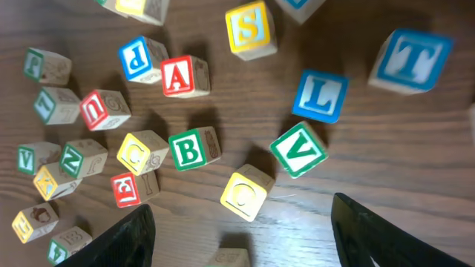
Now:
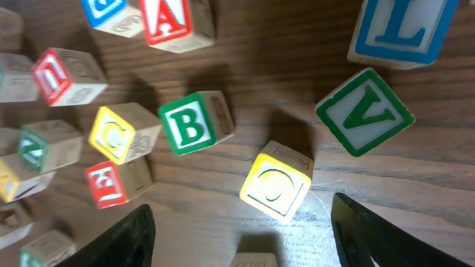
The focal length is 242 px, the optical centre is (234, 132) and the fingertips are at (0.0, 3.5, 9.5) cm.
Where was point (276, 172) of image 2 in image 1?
[244, 185]
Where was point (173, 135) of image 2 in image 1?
[177, 156]
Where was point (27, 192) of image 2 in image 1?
[59, 194]
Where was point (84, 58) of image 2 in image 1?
[116, 96]
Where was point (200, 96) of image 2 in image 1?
[197, 131]
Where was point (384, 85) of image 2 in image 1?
[310, 132]
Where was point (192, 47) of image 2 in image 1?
[194, 95]
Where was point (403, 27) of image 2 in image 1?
[319, 98]
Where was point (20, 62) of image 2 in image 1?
[67, 95]
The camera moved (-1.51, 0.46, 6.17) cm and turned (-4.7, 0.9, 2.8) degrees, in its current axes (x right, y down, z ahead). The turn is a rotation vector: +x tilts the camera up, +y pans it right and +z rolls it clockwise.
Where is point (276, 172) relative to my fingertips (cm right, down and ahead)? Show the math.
Same point in image 1: (244, 185)
Lens distortion: small
Corrected for the turn = (244, 185) rotated by (4.7, -0.9, -2.8) degrees = (242, 164)
Parallax in x = 242 - 276 = -34 px
Pixels from centre = 242 - 234 = 8 px
Depth = (focal length * move right - pixels from centre * move ahead) / parallax = (242 * (-1.51) - 8 * 6.17) / (-34) = (-365.42 - 49.36) / (-34) = -414.78 / (-34) = 12.2 cm
Right of the camera = (x - centre x) * depth / focal length = (276 - 234) * 12.2 / 242 = 2.1 cm
Down from the camera = (y - centre y) * depth / focal length = (172 - 132) * 12.2 / 242 = 2.0 cm
From the fingertips = (right, down, depth) - fingertips = (2.1, 2.0, 12.2) - (0.0, 3.5, 9.5) = (2.1, -1.5, 2.7) cm
Between the fingers? no
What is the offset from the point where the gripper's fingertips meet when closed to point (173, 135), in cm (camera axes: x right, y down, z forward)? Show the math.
Same point in image 1: (177, 156)
Lens distortion: small
Corrected for the turn = (177, 156) rotated by (4.7, -0.9, -2.8) degrees = (174, 139)
Parallax in y = 139 - 135 = 4 px, too small to triangulate
Depth by eye ≈ 13.8 cm
Right of the camera = (x - centre x) * depth / focal length = (173 - 234) * 13.8 / 242 = -3.5 cm
Down from the camera = (y - centre y) * depth / focal length = (135 - 132) * 13.8 / 242 = 0.2 cm
From the fingertips = (right, down, depth) - fingertips = (-3.5, 0.2, 13.8) - (0.0, 3.5, 9.5) = (-3.5, -3.3, 4.3) cm
Between the fingers? no
